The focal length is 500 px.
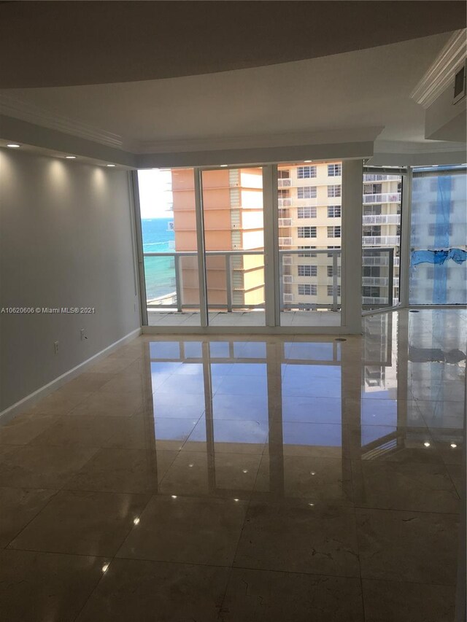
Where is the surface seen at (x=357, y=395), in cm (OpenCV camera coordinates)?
(111, 76, 451)

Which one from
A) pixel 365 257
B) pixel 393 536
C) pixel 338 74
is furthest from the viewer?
pixel 365 257

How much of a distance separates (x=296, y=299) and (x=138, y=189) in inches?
105

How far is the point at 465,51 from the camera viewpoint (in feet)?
10.6

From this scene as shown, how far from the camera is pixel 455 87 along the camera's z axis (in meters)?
3.57

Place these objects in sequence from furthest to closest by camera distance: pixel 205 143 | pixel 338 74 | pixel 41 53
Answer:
pixel 205 143
pixel 338 74
pixel 41 53

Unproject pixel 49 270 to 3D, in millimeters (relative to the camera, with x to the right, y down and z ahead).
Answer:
(-1764, -386, 4836)

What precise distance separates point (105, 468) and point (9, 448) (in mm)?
853

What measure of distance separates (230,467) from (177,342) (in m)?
3.52

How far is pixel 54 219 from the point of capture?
16.2 ft

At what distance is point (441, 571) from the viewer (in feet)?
7.53

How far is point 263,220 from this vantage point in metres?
6.83

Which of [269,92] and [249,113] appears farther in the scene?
[249,113]

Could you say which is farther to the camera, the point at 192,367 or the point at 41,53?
the point at 192,367

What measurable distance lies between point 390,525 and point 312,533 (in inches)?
16.4

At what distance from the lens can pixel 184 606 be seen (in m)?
2.14

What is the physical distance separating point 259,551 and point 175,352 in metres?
3.88

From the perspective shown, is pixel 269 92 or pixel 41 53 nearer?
pixel 41 53

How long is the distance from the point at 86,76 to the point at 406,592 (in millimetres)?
2697

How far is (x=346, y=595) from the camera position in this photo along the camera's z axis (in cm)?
218

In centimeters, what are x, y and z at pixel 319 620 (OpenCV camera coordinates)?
(35, 126, 205)

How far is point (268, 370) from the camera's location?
210 inches

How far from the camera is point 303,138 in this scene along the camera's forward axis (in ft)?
19.9
